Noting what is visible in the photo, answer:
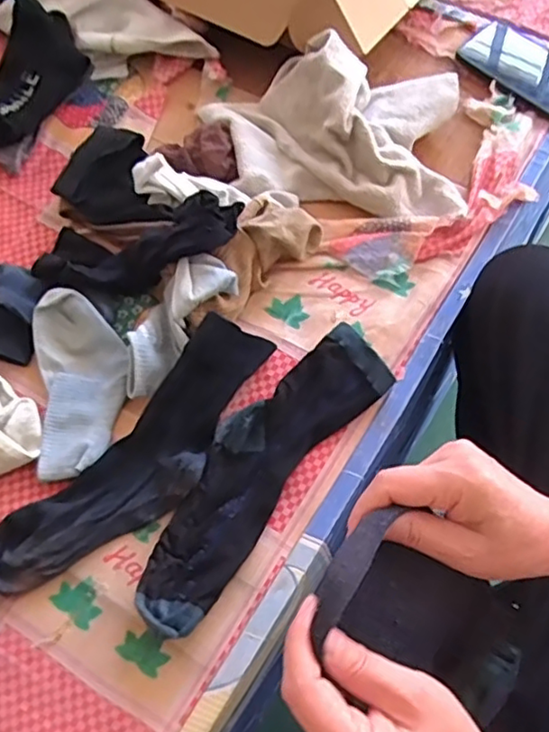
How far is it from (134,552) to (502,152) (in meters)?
0.540

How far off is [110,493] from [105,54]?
20.31 inches

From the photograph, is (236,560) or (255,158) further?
(255,158)

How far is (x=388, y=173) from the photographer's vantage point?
63.6 centimetres

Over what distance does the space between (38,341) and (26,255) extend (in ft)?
0.381

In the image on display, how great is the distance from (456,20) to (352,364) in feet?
1.614

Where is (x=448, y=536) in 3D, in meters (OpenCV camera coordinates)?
(0.090, 0.088, 0.307)

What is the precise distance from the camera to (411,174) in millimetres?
644

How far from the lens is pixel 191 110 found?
73.9 centimetres

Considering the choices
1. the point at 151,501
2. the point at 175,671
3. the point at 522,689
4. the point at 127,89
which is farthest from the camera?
the point at 127,89

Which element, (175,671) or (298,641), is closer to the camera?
(298,641)

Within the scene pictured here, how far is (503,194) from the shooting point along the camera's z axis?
2.118 ft

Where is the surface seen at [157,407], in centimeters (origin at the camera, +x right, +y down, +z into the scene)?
(-10.0, 3.7, 53.9)

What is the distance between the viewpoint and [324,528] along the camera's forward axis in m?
0.509

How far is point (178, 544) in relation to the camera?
0.501 meters

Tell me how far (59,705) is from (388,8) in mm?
775

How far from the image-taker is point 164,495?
516 mm

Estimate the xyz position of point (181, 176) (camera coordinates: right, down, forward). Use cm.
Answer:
(-9.1, -18.7, 64.7)

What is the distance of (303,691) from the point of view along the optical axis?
25.9cm

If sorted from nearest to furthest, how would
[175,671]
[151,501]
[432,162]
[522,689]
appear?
[522,689] < [175,671] < [151,501] < [432,162]

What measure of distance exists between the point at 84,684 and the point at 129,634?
0.048m

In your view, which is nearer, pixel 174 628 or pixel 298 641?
pixel 298 641

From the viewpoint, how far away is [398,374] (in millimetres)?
565
